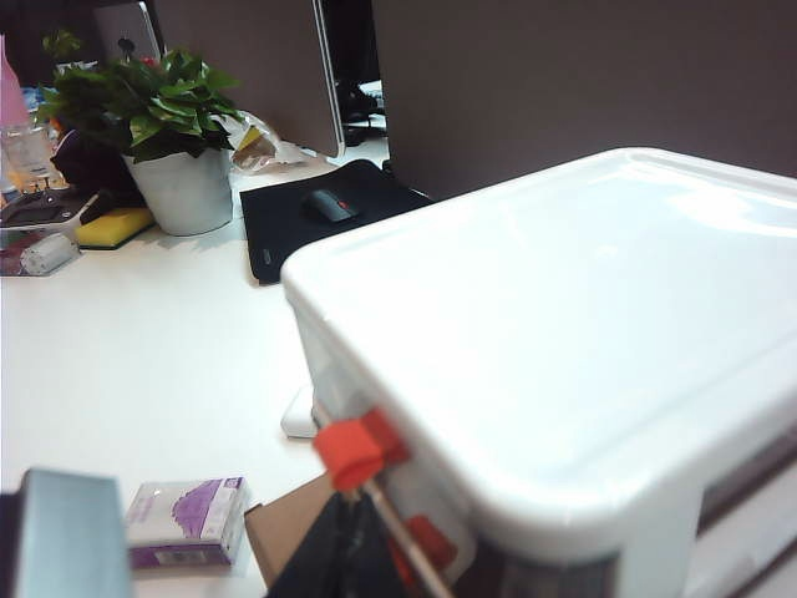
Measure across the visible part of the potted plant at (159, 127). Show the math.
True size ≈ 19.0 cm
Endpoints: (127, 163), (214, 68)
Size in pixels = √((214 - 127)² + (163 - 68)²) = 129 px
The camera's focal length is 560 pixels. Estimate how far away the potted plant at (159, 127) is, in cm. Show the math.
Distance from the camera = focal length · true size / size in pixels = 560 · 19.0 / 129 = 82.5 cm
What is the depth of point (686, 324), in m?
0.134
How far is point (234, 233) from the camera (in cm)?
90.2
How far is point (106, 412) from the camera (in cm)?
53.1
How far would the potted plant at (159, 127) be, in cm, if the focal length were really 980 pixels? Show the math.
Distance from the camera = focal length · true size / size in pixels = 980 · 19.0 / 129 = 144.3 cm
